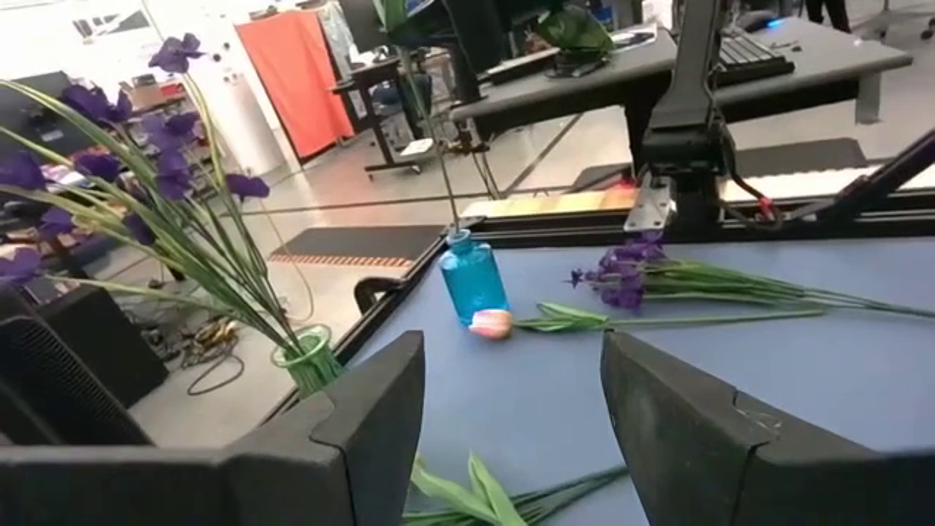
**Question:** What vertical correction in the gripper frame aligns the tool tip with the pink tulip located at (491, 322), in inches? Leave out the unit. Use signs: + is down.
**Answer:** 6.9

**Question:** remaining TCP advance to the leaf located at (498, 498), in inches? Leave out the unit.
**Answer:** 6.3

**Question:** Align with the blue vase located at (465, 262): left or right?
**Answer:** left

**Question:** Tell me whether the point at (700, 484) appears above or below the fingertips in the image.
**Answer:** below

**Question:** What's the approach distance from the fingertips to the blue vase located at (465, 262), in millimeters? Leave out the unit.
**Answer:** 405

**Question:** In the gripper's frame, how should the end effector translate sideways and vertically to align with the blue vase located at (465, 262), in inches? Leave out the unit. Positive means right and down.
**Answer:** [-0.7, 4.8]

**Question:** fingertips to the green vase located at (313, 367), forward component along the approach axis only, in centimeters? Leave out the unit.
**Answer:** 22.6

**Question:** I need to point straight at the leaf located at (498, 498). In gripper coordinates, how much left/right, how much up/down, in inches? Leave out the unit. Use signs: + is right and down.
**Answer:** [0.3, 8.4]

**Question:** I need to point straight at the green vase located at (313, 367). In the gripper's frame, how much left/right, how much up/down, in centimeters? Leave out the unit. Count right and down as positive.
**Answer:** [-13.6, 14.6]

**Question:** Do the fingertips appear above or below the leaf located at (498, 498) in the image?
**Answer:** above

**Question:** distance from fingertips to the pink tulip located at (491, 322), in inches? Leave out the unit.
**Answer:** 16.0

